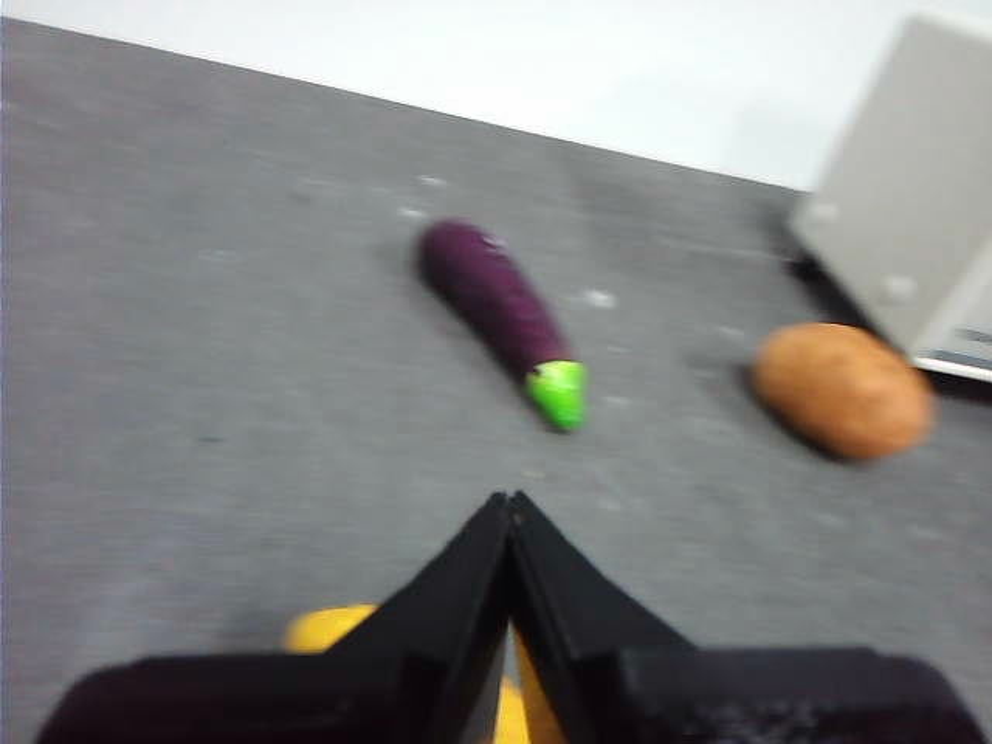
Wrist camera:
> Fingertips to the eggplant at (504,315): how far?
about 245mm
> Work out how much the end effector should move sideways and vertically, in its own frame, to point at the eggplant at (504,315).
left: 3mm / down: 27mm
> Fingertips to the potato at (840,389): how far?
about 292mm
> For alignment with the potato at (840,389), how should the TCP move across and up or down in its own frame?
right: 169mm / down: 63mm
